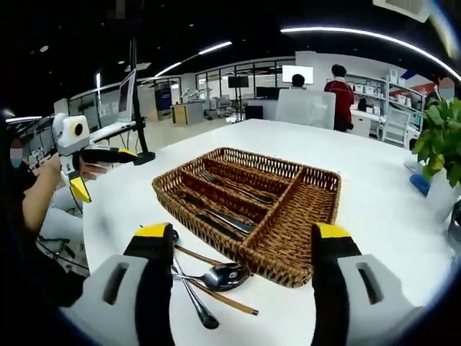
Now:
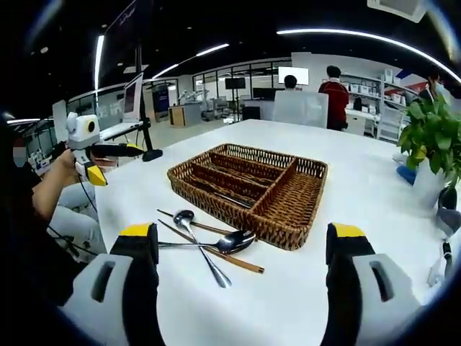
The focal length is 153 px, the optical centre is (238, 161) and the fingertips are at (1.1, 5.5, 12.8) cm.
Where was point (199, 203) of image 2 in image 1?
[185, 222]
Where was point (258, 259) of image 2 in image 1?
[252, 299]
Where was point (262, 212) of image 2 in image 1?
[261, 238]
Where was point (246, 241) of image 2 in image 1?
[238, 281]
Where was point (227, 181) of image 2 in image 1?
[221, 196]
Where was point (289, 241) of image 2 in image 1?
[293, 280]
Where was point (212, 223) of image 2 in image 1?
[200, 248]
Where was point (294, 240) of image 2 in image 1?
[299, 280]
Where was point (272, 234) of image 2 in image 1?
[271, 271]
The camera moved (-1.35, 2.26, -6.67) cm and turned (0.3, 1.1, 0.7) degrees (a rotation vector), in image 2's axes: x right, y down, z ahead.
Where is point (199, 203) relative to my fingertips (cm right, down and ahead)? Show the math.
In image 1: (185, 222)
Lens distortion: too large to triangulate
Depth by eye ~ 31.2 cm
Right of the camera ~ -8.5 cm
Down from the camera ~ 9.1 cm
From the fingertips = (right, down, depth) - fingertips = (-8.5, 9.1, 31.2) - (1.1, 5.5, 12.8) = (-9.6, 3.6, 18.4) cm
Between the fingers? no
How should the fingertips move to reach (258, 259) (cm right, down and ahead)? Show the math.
In image 1: (252, 299)
Lens distortion: too large to triangulate
Depth by eye ~ 19.7 cm
Right of the camera ~ 3.0 cm
Down from the camera ~ 15.1 cm
From the fingertips = (right, down, depth) - fingertips = (3.0, 15.1, 19.7) - (1.1, 5.5, 12.8) = (1.9, 9.6, 6.9) cm
Between the fingers? no
